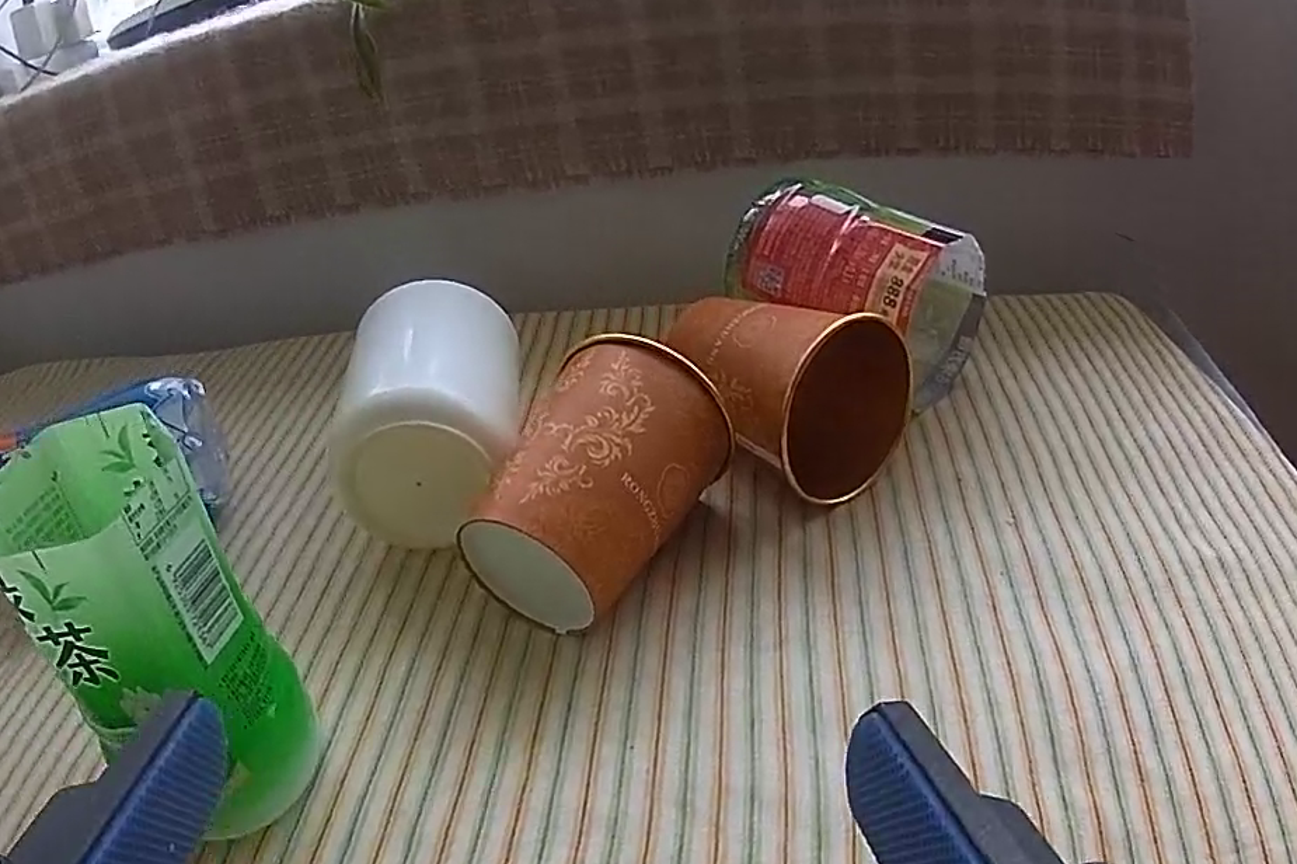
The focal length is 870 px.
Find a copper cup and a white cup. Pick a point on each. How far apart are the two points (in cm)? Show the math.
Copper cup: pixel (627, 436), depth ≈ 27.6 cm
White cup: pixel (424, 429), depth ≈ 29.6 cm
Gap across the image ≈ 6.8 cm
Depth gap = 29.6 - 27.6 = 2.0 cm
Straight-line distance = sqrt(gap across the image^2 + depth gap^2) = sqrt(6.8^2 + 2.0^2) = 7.1 cm
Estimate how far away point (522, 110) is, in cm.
46.4
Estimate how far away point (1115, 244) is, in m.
0.443
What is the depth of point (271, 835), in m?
0.235
